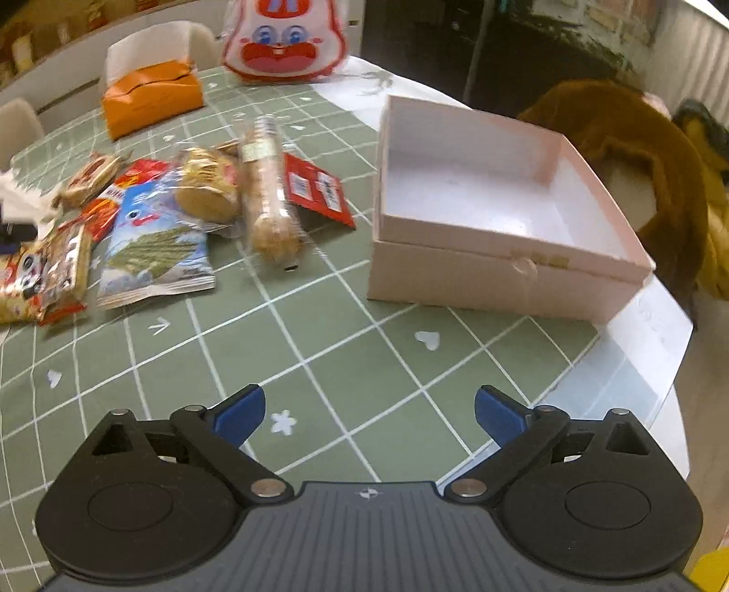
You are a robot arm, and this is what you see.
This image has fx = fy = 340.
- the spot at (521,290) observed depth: 8.1 in.
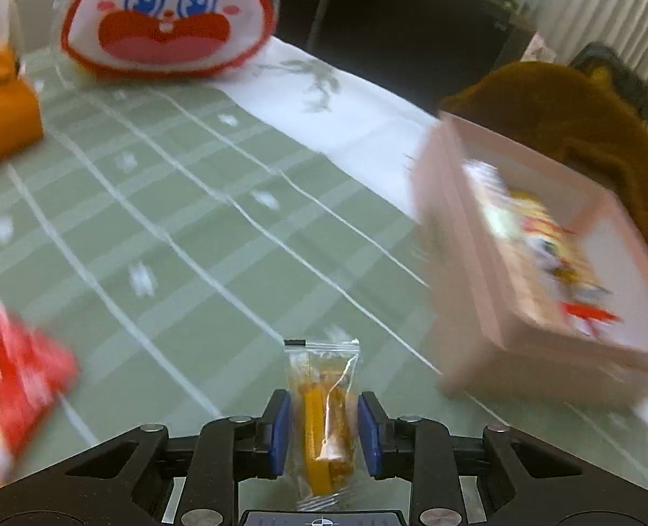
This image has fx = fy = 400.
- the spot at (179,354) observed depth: 7.2 in.
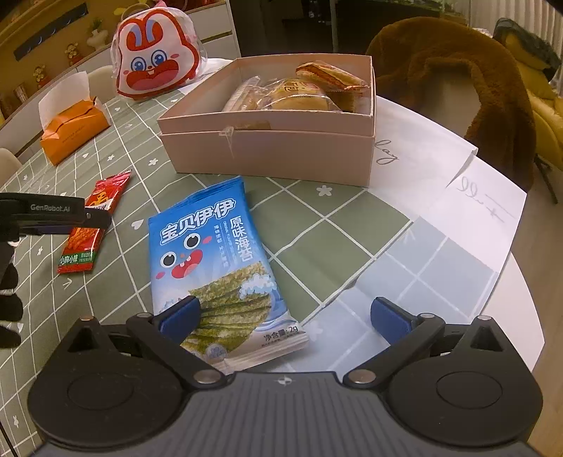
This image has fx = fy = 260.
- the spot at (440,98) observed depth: 18.8 in.
